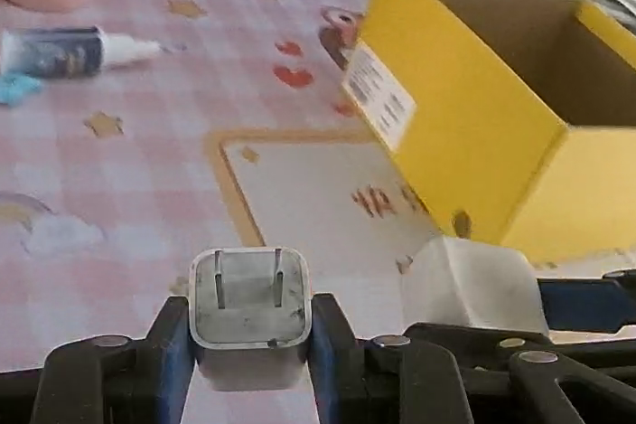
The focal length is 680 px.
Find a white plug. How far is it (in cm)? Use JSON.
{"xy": [250, 312], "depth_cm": 13.4}
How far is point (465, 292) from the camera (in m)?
0.213
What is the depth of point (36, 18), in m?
0.524
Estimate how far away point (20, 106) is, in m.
0.427
